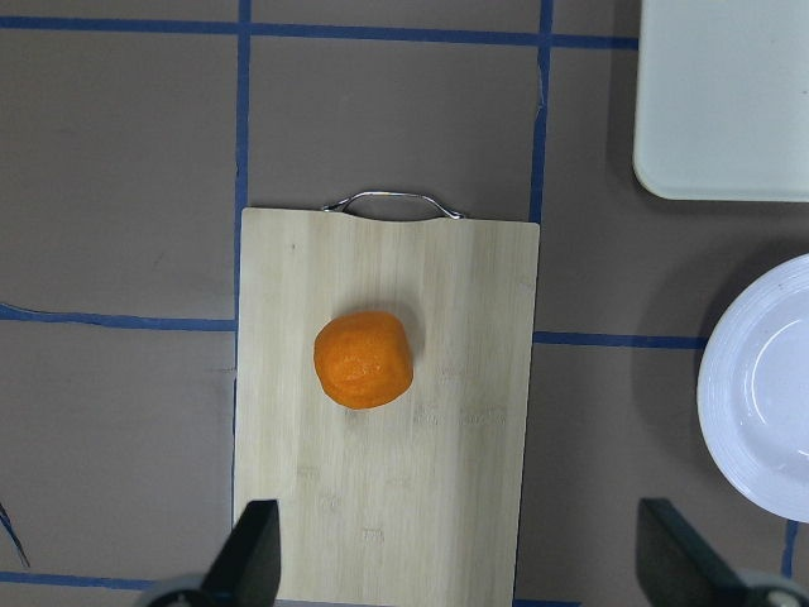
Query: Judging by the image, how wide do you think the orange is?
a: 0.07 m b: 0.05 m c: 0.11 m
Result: a
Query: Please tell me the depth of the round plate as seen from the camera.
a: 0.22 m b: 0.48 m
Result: b
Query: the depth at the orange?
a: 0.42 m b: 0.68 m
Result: a
